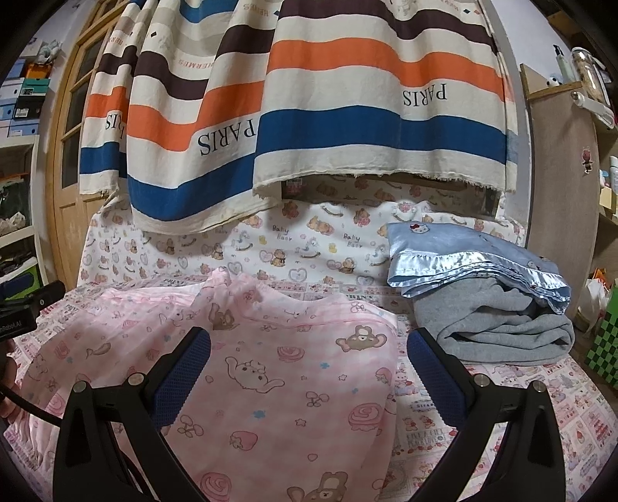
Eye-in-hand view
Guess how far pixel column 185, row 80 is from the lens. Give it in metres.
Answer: 0.344
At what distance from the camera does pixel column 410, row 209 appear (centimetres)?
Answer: 40.9
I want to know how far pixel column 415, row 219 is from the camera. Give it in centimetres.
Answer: 40.9
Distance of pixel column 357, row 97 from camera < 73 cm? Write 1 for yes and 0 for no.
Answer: 1
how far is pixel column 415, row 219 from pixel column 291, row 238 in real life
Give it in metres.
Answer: 0.236
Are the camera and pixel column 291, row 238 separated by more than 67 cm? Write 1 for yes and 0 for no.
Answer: 0
